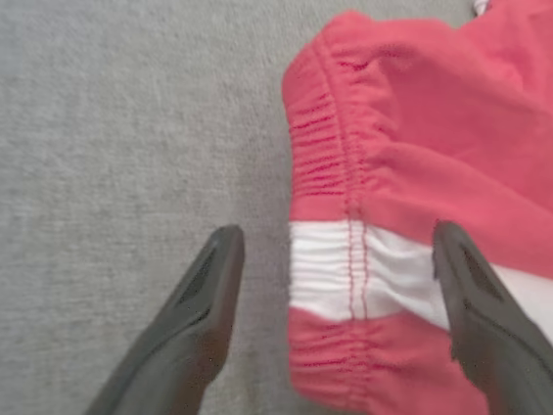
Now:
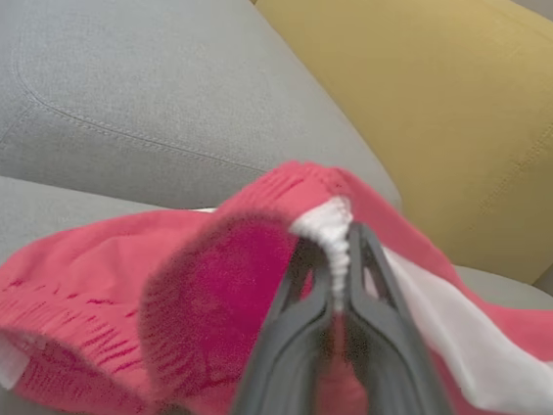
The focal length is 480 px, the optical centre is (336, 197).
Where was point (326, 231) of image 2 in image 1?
moved
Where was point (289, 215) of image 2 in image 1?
moved
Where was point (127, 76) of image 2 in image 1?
out of view
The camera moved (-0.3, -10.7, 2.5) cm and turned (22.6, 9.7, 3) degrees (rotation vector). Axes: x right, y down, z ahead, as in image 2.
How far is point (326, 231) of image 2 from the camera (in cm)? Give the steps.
Match in image 1: it moved, so can't triangulate
Depth ≈ 9.1 cm
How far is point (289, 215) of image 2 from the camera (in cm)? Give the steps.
Match in image 1: it moved, so can't triangulate
Depth ≈ 9.8 cm
